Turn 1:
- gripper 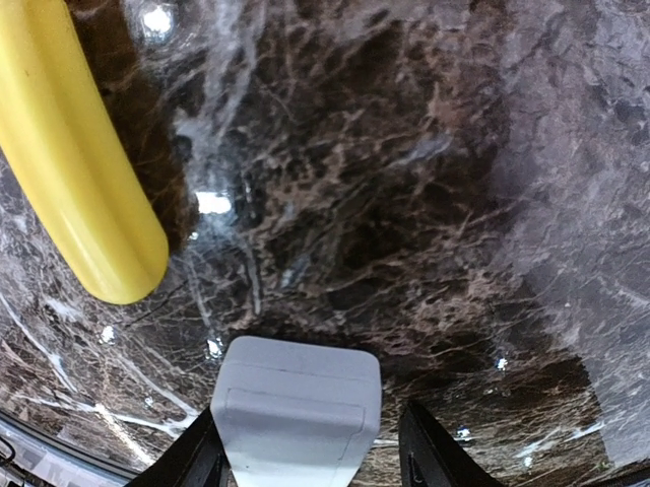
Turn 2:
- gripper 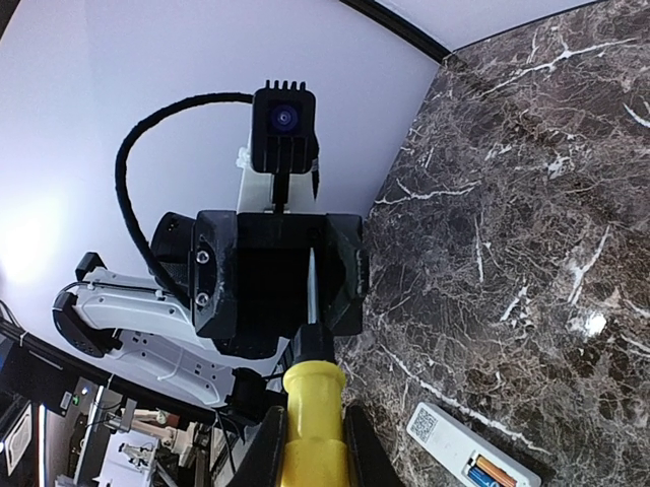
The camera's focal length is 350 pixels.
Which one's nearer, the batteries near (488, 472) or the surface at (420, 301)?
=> The batteries near (488, 472).
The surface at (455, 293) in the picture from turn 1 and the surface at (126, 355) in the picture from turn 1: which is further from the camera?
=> The surface at (126, 355) in the picture from turn 1.
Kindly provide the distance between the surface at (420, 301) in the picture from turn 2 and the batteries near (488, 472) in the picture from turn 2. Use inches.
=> 9.1 in.
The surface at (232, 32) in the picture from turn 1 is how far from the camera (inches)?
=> 1.7 in.
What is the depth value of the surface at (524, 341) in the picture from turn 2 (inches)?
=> 9.8 in.
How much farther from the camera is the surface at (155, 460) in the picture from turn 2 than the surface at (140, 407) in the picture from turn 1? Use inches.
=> 109.9 in.
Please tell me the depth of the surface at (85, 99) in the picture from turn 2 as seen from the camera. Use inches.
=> 21.9 in.
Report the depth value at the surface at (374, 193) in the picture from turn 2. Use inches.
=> 28.3 in.
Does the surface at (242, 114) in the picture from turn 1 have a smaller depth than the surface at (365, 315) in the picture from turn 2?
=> Yep.
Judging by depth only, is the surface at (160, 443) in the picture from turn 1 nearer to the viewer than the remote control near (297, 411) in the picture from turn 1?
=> Nope.
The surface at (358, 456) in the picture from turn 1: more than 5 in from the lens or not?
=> Nope.
